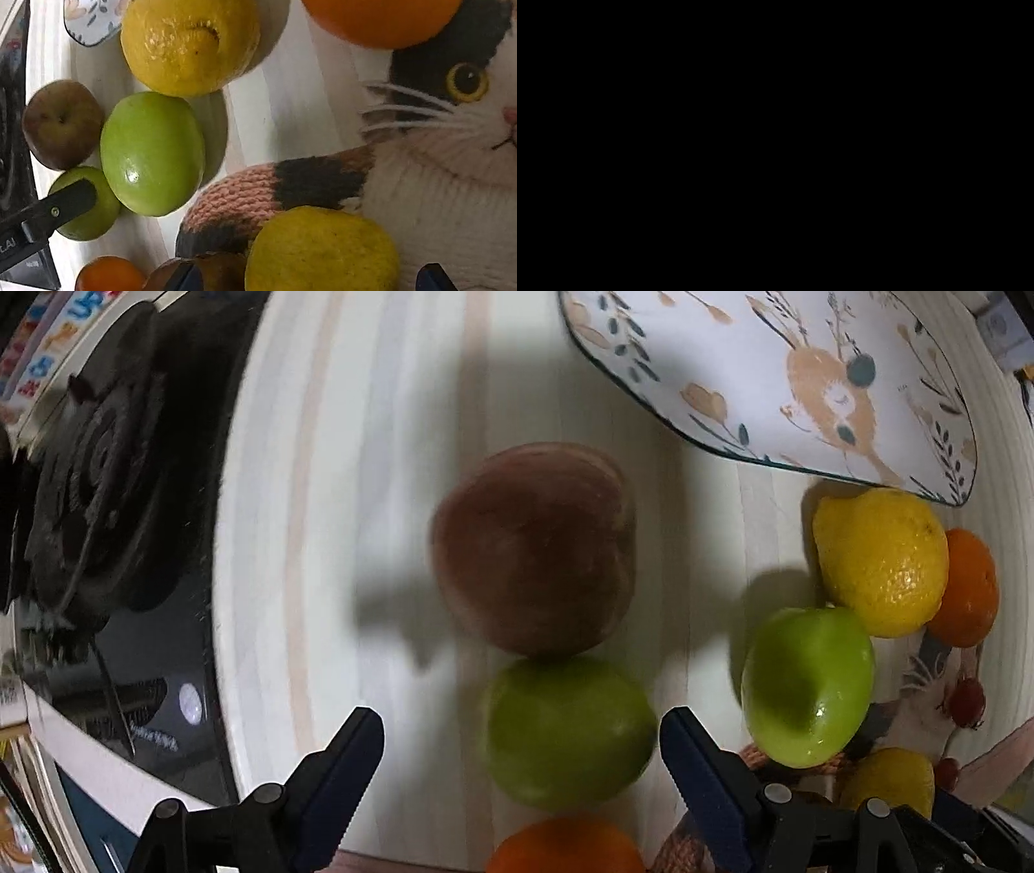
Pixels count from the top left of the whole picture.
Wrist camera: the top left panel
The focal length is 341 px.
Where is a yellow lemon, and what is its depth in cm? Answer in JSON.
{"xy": [320, 276], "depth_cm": 10.0}
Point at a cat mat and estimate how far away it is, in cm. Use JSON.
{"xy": [474, 156], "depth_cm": 12.2}
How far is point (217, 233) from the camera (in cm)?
18.1
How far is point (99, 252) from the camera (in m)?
0.244
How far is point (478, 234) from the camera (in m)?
0.124
